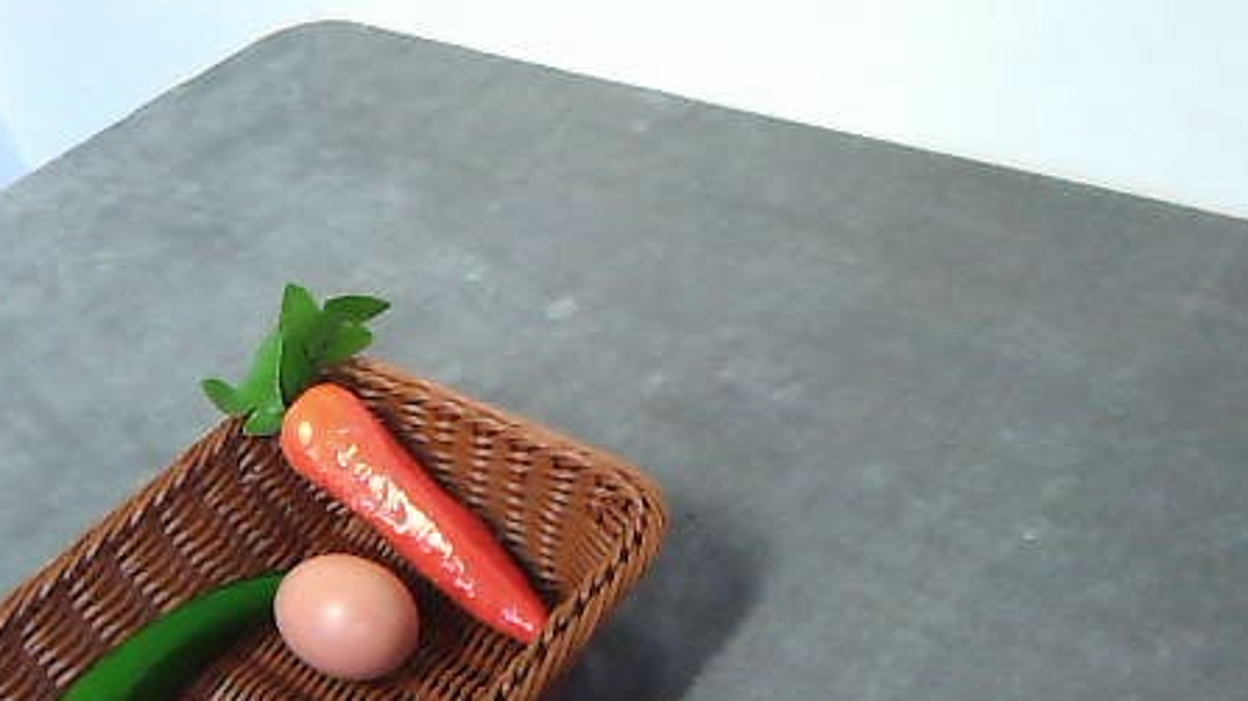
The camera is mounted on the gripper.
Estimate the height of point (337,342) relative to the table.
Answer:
8.2 cm
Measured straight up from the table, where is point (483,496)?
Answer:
3.6 cm
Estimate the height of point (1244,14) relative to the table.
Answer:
9.7 cm
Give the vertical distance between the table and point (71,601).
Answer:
5.7 cm
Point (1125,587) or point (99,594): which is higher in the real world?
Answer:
point (99,594)
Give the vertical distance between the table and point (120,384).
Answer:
0.0 cm
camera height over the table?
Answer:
37.2 cm
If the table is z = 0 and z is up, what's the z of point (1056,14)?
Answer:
8.4 cm
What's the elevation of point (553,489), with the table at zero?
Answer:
5.0 cm
